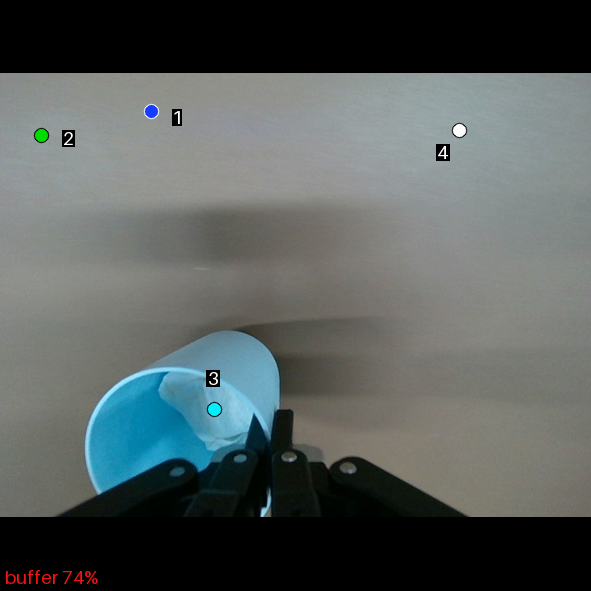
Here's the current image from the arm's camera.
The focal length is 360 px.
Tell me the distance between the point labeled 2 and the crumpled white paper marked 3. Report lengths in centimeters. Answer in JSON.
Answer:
{"answer_cm": 17.9}
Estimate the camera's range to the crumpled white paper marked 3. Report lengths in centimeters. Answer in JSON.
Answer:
{"answer_cm": 20.1}
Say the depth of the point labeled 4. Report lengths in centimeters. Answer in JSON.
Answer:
{"answer_cm": 17.2}
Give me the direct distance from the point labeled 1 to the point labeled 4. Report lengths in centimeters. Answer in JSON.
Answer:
{"answer_cm": 15.6}
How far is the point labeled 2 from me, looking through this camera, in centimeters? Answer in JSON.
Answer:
{"answer_cm": 19.5}
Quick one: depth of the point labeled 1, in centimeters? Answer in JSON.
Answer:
{"answer_cm": 18.5}
